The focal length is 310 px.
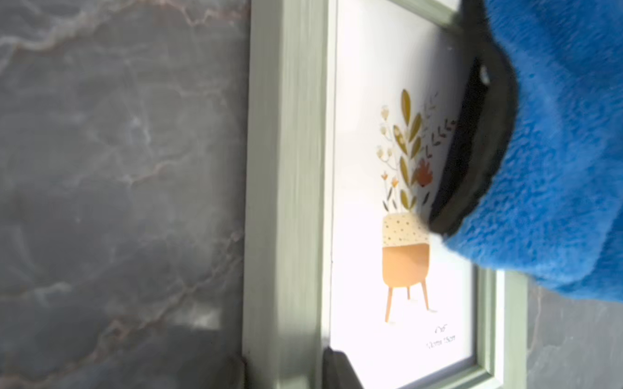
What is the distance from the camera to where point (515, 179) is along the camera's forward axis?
11.8 centimetres

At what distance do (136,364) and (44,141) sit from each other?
55 mm

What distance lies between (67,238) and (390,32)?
0.399 feet

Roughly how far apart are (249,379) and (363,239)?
5.7 centimetres

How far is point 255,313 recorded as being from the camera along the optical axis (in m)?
0.083

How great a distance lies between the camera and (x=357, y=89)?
112mm

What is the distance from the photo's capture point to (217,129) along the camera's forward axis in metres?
0.084

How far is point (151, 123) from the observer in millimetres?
74

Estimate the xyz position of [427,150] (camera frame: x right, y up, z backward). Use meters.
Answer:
(0.046, 0.017, -0.134)

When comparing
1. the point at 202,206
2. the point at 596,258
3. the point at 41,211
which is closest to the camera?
the point at 41,211

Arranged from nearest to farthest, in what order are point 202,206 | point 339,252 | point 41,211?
point 41,211, point 202,206, point 339,252

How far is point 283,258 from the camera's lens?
0.262 feet

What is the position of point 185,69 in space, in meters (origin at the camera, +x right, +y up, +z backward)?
(-0.034, 0.031, -0.079)

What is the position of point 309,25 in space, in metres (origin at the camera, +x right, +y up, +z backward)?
(-0.001, 0.045, -0.088)

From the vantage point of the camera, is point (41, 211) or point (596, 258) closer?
point (41, 211)

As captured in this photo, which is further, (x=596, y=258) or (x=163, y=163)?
(x=596, y=258)

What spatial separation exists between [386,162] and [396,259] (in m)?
0.035

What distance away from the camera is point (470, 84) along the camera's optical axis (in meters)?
0.148

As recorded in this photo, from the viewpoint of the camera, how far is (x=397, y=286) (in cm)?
12.5

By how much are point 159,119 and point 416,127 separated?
0.098 m

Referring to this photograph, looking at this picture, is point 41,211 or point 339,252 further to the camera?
point 339,252

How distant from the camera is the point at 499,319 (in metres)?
0.158

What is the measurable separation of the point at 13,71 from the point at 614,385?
0.433 m
